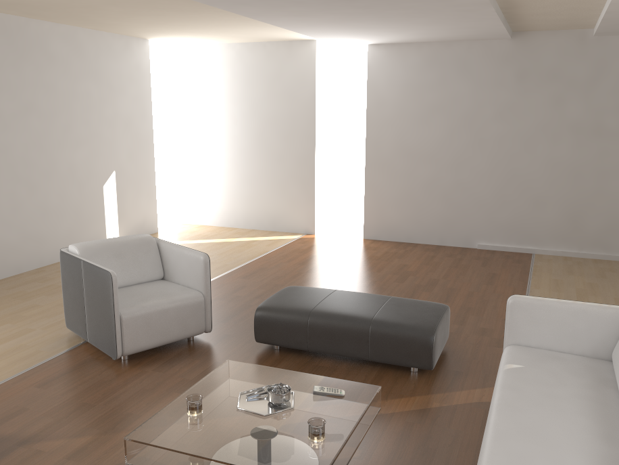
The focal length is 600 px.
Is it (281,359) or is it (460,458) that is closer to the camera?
(460,458)

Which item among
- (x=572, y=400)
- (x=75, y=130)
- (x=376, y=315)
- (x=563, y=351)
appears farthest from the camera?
(x=75, y=130)

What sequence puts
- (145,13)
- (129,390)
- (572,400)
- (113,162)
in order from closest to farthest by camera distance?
(572,400) < (129,390) < (145,13) < (113,162)

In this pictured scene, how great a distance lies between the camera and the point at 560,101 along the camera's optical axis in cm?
688

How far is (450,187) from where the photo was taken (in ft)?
24.7

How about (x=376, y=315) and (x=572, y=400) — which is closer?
(x=572, y=400)

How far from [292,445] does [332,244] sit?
526 centimetres

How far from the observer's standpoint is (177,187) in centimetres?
905

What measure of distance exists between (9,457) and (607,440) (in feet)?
9.06

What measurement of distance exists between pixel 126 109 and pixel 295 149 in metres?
2.25

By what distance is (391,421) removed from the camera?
331 centimetres

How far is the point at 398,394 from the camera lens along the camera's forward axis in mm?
3634

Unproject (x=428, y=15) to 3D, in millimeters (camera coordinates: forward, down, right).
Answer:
(5311, -1914, 1050)

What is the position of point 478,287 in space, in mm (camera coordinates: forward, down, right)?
(5864, 537, 1655)

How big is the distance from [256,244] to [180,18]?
9.50 feet

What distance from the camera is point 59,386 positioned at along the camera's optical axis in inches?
147

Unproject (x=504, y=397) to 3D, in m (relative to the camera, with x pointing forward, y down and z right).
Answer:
(2.77, 0.77, 0.91)

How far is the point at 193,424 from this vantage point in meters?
2.69

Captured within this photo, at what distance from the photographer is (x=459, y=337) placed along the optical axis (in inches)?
179

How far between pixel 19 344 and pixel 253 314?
1.78 metres

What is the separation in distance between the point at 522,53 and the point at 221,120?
410 centimetres

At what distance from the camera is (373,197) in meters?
7.93
